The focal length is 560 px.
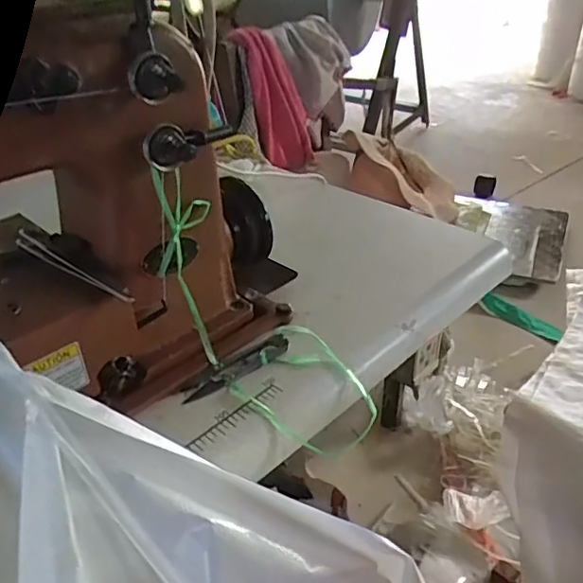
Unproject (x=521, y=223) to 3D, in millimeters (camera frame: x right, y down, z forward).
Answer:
(927, -272, 2241)

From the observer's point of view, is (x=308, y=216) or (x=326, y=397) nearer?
(x=326, y=397)

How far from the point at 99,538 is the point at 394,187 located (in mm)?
1039

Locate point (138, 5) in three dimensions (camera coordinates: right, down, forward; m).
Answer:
(-0.098, -0.184, 0.358)

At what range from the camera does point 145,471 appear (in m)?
0.35

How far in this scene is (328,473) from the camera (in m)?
1.19

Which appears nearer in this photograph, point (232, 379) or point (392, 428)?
point (232, 379)

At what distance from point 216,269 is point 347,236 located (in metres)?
0.27

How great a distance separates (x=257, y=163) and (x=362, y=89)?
183.9 cm

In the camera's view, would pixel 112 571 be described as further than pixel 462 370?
No

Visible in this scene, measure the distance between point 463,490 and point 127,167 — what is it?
3.393 ft

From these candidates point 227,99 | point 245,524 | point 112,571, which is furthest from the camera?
point 227,99

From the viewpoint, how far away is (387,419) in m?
1.32

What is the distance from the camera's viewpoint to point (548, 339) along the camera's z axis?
1.65 metres

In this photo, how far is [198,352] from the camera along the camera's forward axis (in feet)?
1.56

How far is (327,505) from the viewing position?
0.95 metres

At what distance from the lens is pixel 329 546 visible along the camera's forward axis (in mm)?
390

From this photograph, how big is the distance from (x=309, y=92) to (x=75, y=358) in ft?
3.38

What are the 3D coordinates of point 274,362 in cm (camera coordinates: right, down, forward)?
(-1.4, 6.0, 47.7)

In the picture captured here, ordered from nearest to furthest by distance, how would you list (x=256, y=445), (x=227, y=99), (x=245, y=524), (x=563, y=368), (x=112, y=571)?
(x=112, y=571), (x=245, y=524), (x=256, y=445), (x=563, y=368), (x=227, y=99)

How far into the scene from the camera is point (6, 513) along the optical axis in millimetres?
325

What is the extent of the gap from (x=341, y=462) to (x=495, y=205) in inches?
58.93

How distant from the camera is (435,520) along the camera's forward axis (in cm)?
108.3
